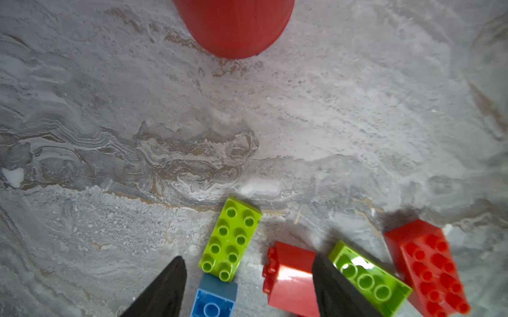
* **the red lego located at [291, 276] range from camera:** 12.9 centimetres.
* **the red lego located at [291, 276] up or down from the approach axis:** Down.
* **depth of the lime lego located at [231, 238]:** 14.9 centimetres.
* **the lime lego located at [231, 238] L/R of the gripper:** Left.
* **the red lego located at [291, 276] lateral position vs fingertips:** 3.2 centimetres to the right.
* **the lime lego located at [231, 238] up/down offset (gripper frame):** 3.2 centimetres down.
